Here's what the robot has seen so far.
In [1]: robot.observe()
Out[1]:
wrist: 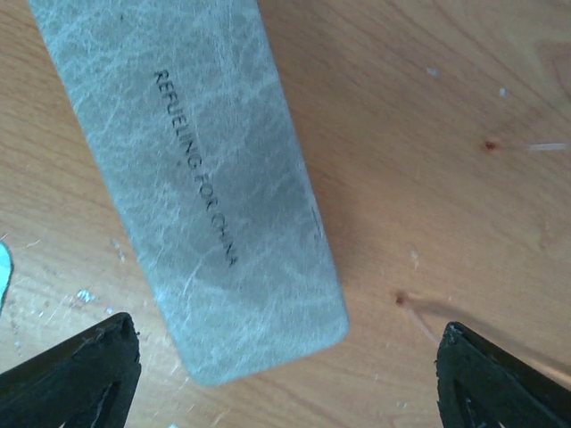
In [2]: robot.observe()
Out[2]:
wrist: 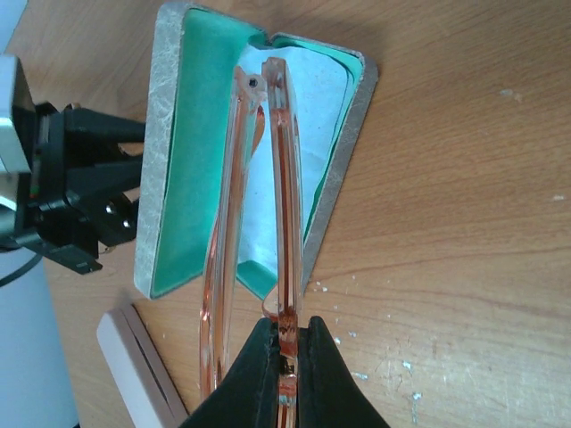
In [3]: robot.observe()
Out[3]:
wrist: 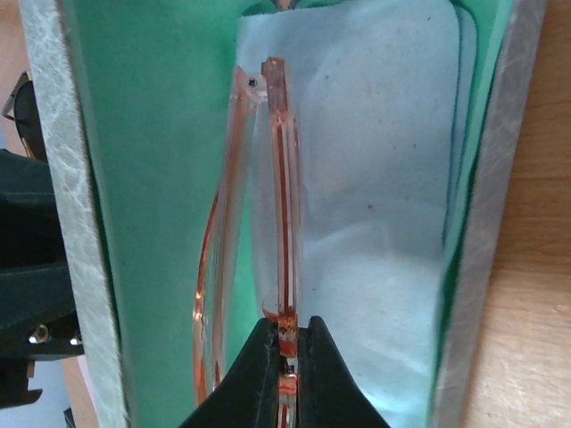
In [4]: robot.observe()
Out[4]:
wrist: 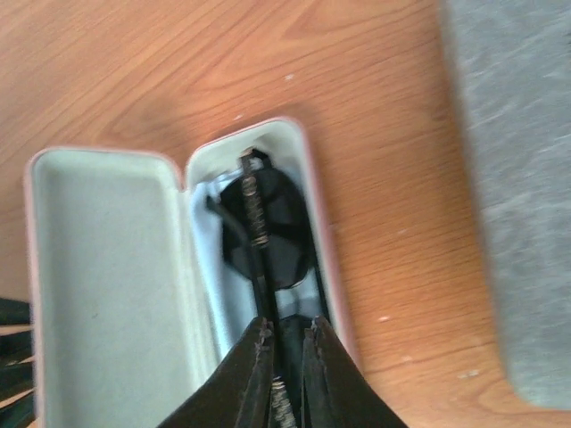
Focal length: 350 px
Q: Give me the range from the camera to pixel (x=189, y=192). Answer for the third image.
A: 0.107 m.
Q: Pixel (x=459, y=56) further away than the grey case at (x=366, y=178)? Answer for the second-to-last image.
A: No.
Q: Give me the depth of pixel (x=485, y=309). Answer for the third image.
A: 0.099 m.
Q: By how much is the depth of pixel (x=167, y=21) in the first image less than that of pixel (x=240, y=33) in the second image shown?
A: 0.063 m.
